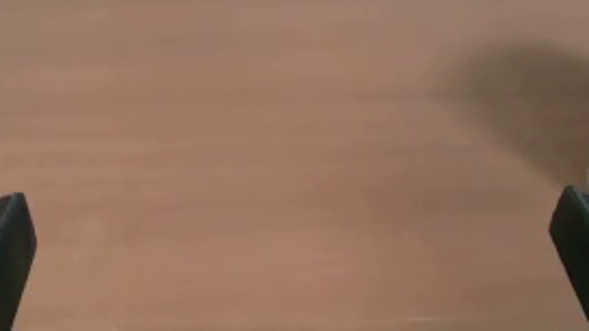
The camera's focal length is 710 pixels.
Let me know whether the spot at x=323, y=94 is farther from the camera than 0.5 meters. Yes
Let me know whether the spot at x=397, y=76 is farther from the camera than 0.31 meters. Yes
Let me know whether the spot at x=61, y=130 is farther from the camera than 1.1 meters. No
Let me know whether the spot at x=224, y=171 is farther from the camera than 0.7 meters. No
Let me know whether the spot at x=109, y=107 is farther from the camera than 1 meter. No
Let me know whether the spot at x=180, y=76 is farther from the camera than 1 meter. No
